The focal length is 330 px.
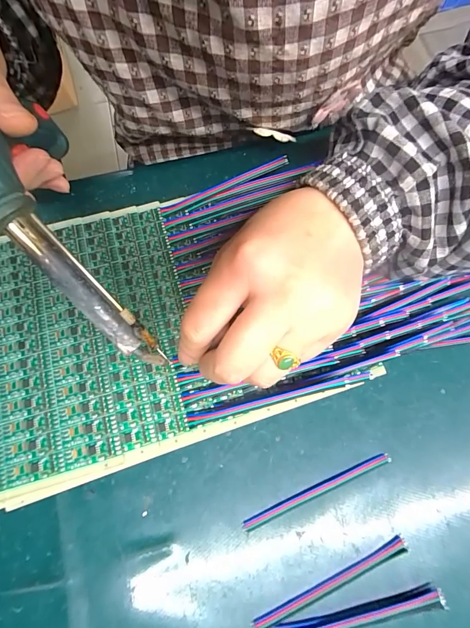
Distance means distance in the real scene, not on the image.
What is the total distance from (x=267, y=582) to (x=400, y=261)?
0.200 m

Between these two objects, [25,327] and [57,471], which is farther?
[25,327]

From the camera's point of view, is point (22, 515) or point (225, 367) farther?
point (22, 515)

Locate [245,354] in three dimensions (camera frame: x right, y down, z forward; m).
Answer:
(0.005, 0.018, 0.150)

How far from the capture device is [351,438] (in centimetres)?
21.4

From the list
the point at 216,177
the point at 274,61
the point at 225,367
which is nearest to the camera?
the point at 225,367

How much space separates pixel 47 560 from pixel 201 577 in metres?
0.092

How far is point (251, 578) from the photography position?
196 mm

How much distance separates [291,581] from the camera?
194mm

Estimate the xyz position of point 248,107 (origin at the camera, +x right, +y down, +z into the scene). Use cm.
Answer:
(0.9, -13.9, 22.1)

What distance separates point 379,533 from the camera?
200 millimetres

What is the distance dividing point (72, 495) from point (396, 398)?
0.215m

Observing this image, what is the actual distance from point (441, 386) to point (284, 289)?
15.4cm

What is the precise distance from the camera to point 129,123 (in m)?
0.252

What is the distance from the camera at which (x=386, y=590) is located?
193mm

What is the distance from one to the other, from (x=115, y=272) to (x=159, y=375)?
7.6cm

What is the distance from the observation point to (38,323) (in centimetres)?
21.2

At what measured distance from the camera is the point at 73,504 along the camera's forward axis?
0.677 feet

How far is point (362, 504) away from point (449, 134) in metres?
0.207

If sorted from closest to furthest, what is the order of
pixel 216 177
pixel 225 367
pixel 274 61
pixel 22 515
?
pixel 225 367, pixel 274 61, pixel 22 515, pixel 216 177

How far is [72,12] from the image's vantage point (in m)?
0.180

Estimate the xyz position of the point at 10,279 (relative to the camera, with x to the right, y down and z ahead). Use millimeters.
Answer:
(-150, -23, 219)
